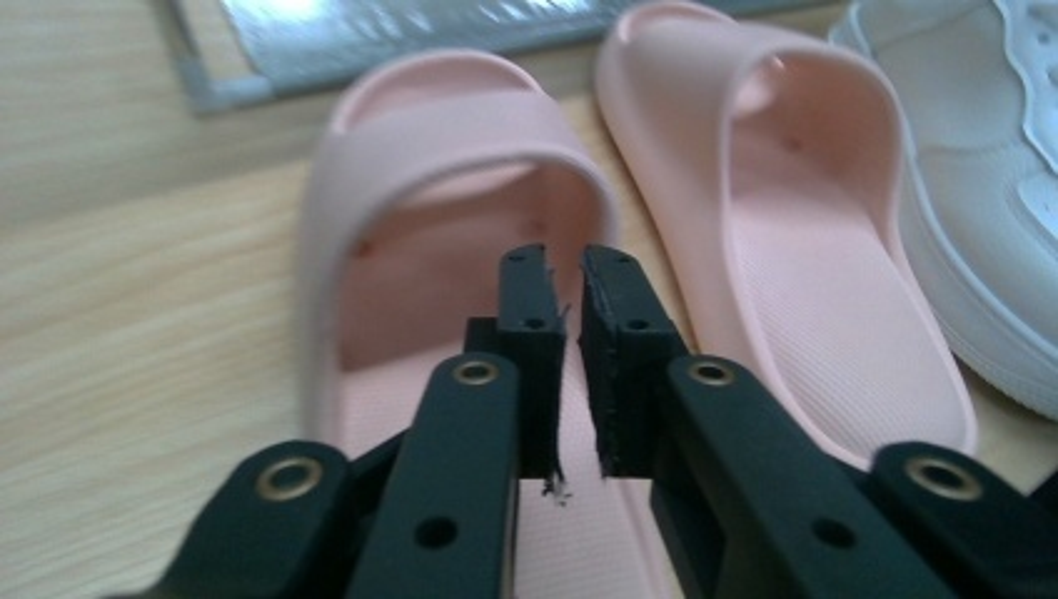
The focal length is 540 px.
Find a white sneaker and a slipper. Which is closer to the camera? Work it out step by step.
White sneaker: at (964, 53), depth ≈ 24.3 cm
Slipper: at (752, 116), depth ≈ 27.6 cm
Depths: 24.3 < 27.6
Answer: white sneaker
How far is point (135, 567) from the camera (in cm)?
14.5
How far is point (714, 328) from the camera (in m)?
0.204
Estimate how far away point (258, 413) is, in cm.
17.3
